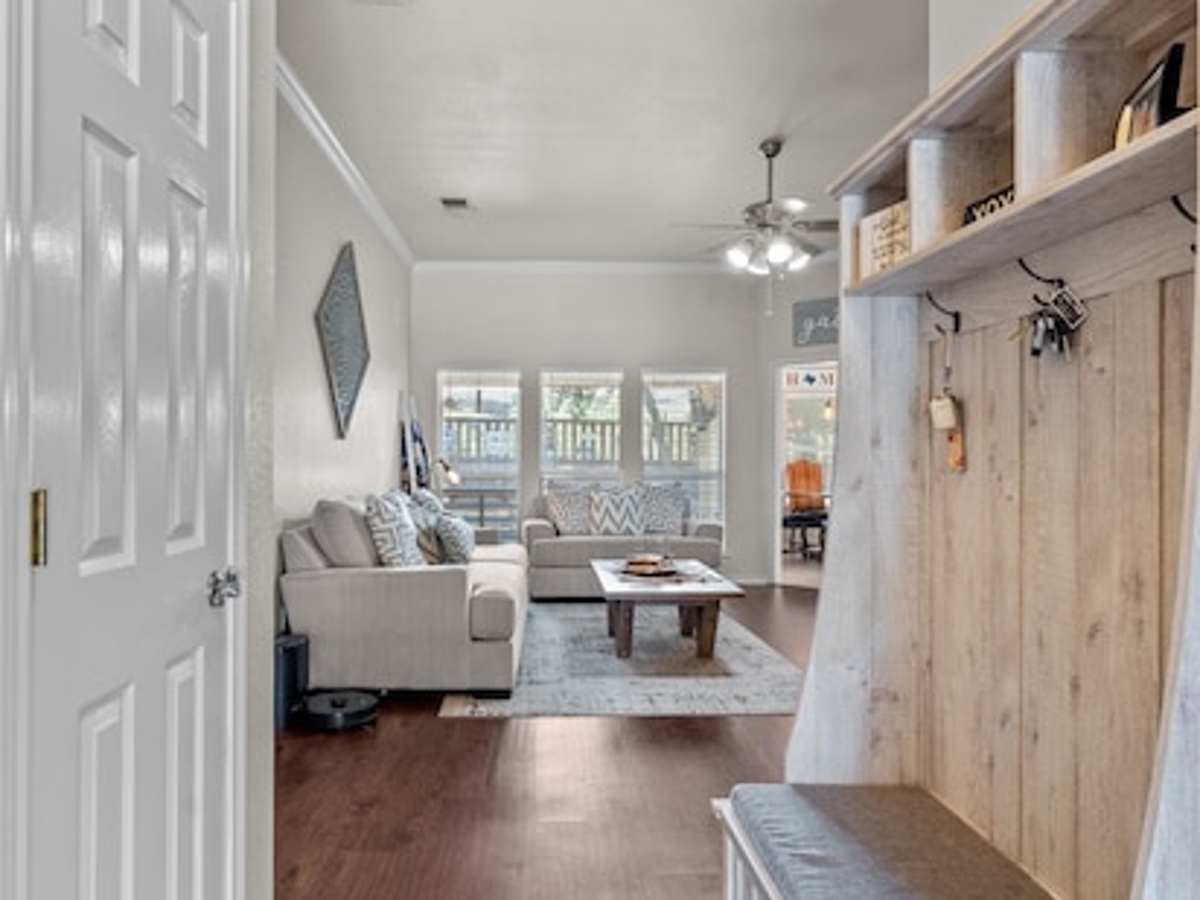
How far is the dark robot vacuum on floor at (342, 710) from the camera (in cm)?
417.6
